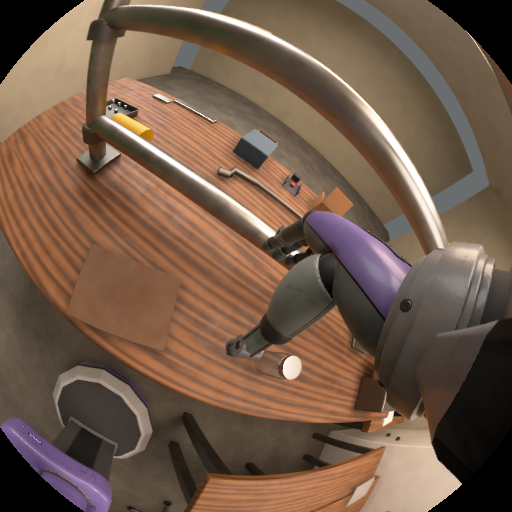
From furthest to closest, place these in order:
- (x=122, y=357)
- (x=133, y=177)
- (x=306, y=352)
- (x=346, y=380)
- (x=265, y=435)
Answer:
(x=265, y=435) → (x=346, y=380) → (x=306, y=352) → (x=133, y=177) → (x=122, y=357)

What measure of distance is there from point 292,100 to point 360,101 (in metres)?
4.07

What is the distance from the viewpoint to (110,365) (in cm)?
73.6

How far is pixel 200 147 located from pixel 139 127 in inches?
13.98

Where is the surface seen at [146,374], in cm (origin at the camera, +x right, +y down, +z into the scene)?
(-24.5, 26.5, 30.5)

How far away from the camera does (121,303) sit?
0.32 meters

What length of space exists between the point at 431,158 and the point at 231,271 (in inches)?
188.70

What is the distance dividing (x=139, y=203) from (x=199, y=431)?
1098mm

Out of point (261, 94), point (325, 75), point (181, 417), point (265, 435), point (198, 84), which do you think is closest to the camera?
point (325, 75)

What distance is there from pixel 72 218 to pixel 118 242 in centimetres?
17.0

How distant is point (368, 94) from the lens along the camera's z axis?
6.875 feet

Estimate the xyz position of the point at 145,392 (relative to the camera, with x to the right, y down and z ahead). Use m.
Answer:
(-0.681, 0.841, 0.780)

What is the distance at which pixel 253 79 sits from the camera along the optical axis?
263.4 cm

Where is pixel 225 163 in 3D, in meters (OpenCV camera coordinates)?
(-0.121, -0.368, 0.669)

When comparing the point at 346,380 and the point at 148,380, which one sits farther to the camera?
the point at 148,380

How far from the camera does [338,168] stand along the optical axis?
365.3 cm

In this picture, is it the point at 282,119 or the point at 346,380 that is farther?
the point at 282,119

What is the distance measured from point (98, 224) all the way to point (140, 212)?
4.95 inches

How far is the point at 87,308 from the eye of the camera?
0.27m

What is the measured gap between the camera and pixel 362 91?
2.10 m

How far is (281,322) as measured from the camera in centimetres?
9.0

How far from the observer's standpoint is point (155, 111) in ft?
1.93
